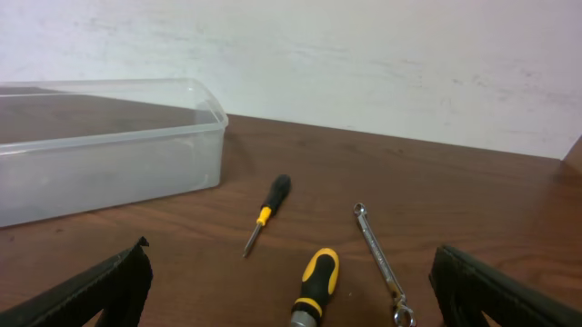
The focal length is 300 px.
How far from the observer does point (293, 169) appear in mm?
464

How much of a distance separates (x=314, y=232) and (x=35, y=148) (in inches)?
11.28

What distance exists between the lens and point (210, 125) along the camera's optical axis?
332mm

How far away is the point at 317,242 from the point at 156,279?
16.9 cm

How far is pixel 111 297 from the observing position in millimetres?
76

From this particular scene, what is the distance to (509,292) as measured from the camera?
6.6cm

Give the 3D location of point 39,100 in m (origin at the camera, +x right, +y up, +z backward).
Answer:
(-0.319, 0.079, -0.374)

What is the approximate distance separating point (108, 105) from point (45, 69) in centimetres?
30.7

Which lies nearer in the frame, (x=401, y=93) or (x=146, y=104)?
(x=146, y=104)

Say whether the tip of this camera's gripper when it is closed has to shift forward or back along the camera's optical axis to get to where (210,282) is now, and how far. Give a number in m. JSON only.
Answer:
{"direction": "forward", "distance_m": 0.181}

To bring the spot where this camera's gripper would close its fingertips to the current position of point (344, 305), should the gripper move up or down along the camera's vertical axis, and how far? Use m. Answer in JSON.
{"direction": "down", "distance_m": 0.098}

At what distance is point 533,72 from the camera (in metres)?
0.518

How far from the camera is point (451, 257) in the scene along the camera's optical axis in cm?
8.5

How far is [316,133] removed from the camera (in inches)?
22.99

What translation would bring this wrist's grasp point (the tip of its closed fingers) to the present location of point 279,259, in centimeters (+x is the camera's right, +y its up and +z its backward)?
(-0.9, -6.7, -21.4)

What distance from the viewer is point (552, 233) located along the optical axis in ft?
1.300

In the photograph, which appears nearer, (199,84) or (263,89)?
(199,84)

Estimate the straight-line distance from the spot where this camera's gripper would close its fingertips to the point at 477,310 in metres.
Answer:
0.053

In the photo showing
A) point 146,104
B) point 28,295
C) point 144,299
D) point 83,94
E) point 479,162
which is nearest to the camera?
point 144,299

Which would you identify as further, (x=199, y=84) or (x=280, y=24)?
(x=280, y=24)

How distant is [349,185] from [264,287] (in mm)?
216

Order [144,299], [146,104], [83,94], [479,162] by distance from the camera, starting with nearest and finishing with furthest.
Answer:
[144,299] → [83,94] → [146,104] → [479,162]

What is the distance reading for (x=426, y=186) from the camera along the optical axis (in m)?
0.463

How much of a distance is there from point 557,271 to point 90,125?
0.626m

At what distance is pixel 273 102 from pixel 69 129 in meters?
0.334

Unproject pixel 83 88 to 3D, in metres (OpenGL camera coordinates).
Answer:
(-0.275, 0.099, -0.391)

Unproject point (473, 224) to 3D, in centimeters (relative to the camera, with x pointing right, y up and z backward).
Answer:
(24.9, -8.4, -39.5)
